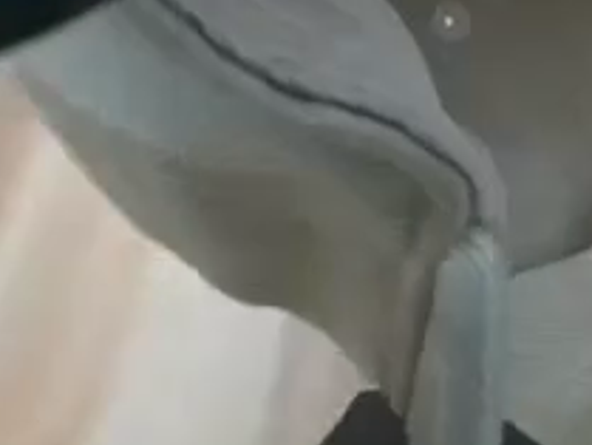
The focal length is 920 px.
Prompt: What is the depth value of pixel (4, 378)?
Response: Depth: 243 millimetres.

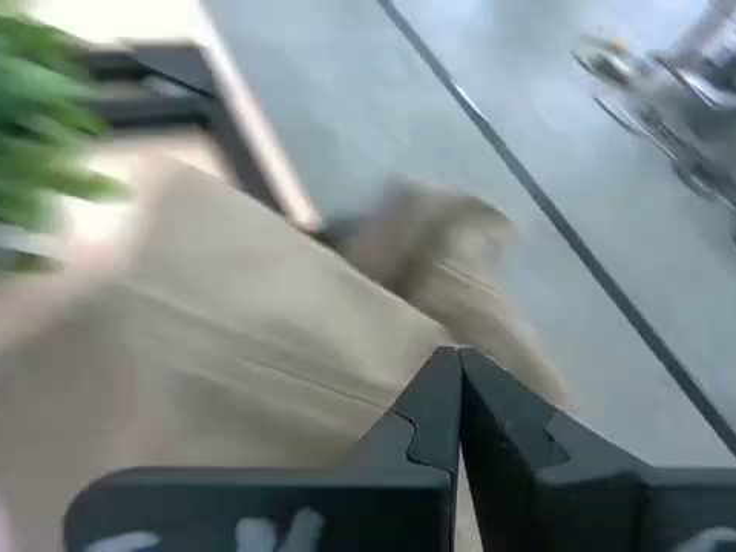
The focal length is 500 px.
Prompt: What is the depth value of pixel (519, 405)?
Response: Depth: 74 millimetres.

